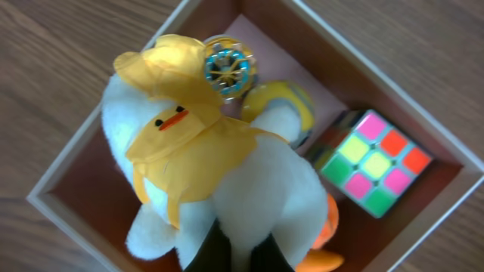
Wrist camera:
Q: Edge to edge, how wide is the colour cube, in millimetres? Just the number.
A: 72
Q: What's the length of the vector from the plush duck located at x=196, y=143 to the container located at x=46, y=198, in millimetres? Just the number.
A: 122
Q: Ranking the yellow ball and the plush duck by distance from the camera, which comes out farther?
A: yellow ball
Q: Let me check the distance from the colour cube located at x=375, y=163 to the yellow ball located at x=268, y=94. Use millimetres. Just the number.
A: 89
